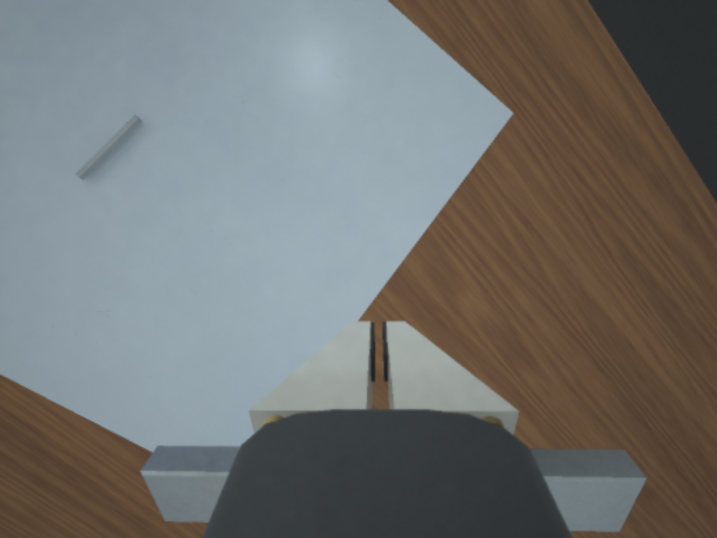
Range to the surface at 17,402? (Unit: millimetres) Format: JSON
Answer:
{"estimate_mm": 226}
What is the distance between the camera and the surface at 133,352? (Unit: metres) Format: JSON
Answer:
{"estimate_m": 0.224}
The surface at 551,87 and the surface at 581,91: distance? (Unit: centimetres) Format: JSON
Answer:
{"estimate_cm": 2.1}
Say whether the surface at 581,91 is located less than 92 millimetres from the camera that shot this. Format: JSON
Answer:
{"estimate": false}
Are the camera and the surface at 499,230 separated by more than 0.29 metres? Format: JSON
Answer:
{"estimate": false}
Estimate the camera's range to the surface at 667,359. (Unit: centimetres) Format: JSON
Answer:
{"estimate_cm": 25.5}
